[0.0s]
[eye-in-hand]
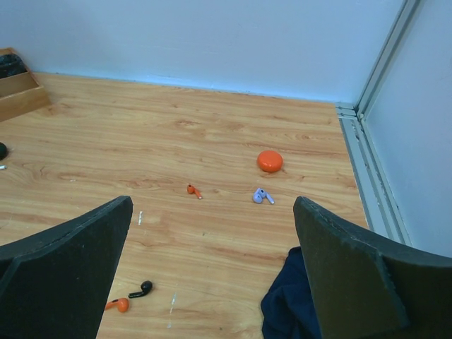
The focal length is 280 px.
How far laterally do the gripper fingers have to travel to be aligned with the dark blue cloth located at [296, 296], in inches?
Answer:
3.6 inches to the right
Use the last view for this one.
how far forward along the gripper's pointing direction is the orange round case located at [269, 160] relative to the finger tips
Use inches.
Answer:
10.6 inches
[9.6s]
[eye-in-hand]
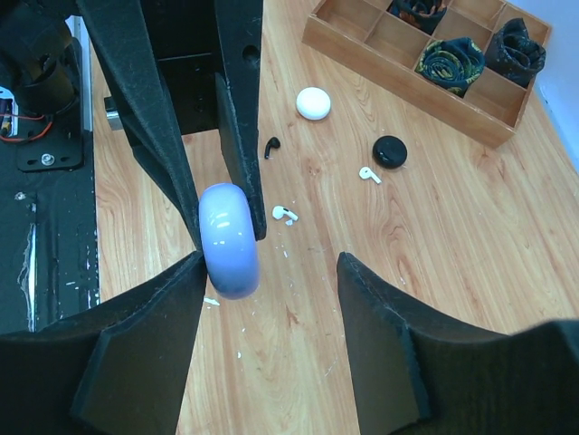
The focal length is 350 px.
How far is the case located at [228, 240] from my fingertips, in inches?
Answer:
1.0 inches
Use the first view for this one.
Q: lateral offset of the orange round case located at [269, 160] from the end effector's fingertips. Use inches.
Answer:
3.7 inches to the right
